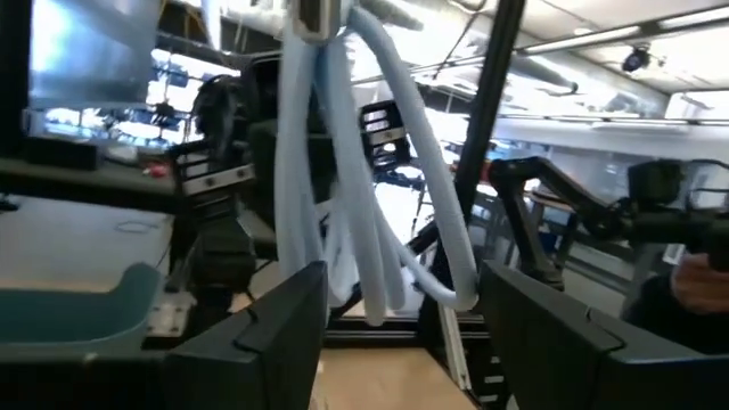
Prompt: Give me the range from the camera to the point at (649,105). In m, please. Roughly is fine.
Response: 4.94m.

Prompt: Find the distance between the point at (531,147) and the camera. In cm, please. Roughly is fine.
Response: 522cm.

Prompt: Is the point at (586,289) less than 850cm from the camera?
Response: Yes.

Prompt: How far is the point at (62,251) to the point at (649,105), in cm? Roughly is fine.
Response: 656cm.

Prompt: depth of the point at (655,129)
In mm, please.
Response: 4898mm.

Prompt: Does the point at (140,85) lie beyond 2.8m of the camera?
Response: No.

